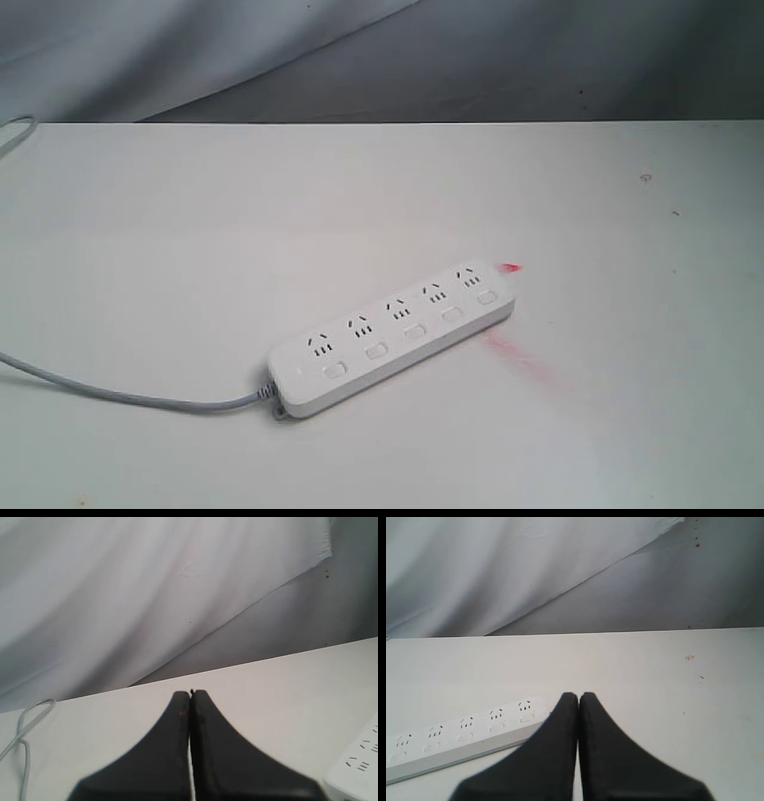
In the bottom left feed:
The power strip at pixel (357,772): lateral and vertical shift needed to align the TCP? [cm] Leave out the unit. Count right and down as positive.
19.7, 18.8

Would the power strip at pixel (357,772) remain out ahead of the end effector after it moves 42 cm forward? Return a boolean.
false

